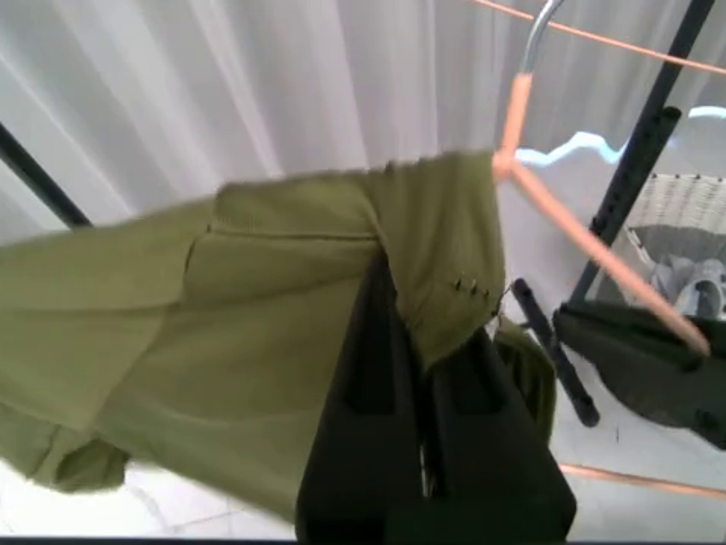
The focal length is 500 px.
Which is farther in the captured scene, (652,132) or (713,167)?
(713,167)

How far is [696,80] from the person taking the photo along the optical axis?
141.0 centimetres

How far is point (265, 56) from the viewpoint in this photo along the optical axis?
1090 mm

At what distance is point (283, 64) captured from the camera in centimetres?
112.5

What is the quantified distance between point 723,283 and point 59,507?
1436mm

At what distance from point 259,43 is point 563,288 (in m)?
0.968

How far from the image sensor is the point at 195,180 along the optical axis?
136.5 cm

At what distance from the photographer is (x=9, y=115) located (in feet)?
3.372

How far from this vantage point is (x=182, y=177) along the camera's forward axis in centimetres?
134.2

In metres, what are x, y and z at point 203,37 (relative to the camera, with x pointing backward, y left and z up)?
(-1.029, 0.336, 0.498)

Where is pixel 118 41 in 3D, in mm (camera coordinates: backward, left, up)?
(-991, 498, 471)

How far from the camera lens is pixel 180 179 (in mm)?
1346

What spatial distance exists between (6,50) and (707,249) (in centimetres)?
145.8

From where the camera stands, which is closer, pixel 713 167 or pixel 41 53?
pixel 41 53

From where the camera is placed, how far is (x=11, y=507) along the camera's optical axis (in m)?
1.173

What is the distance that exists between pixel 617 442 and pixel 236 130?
117.8 centimetres

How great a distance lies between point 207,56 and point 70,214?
0.690 meters

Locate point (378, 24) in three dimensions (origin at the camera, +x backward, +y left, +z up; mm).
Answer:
(-1095, -37, 555)

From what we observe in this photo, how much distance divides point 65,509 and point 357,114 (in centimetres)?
120.9

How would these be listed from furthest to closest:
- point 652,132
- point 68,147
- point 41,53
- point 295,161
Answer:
point 295,161 → point 68,147 → point 41,53 → point 652,132

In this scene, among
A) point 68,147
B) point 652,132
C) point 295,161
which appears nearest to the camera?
point 652,132

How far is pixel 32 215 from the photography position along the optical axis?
1327 mm

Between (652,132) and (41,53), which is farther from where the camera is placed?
(41,53)
